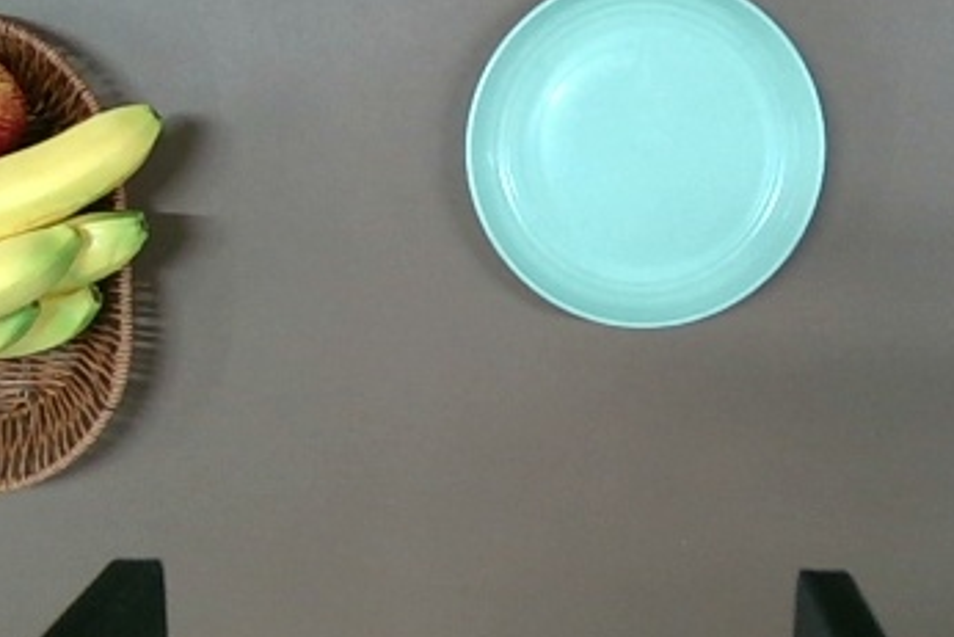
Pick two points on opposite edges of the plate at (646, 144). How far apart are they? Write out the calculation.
Real size: about 19.9 cm
Edges: (467, 148), (823, 148)
Size in the image = 823 - 467 = 356 px
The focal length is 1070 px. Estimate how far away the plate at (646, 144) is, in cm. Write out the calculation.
Depth = focal length * real size / size in the image = 1070 * 19.9 / 356 = 59.8 cm
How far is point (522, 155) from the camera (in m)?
0.612
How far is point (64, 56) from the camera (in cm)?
61.4
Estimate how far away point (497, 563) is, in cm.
65.2
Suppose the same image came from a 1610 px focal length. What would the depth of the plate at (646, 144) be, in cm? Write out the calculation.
Depth = focal length * real size / size in the image = 1610 * 19.9 / 356 = 90.0 cm
